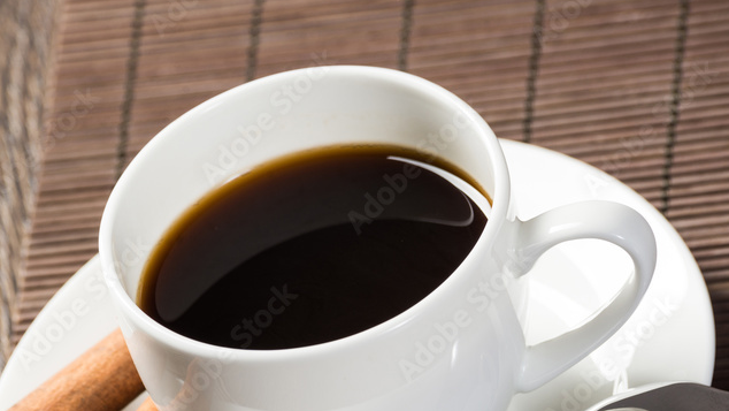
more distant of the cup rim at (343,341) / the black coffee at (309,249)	the black coffee
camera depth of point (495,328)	12.6 inches
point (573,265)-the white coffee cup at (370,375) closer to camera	the white coffee cup at (370,375)
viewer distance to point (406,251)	13.6 inches
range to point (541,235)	12.8 inches
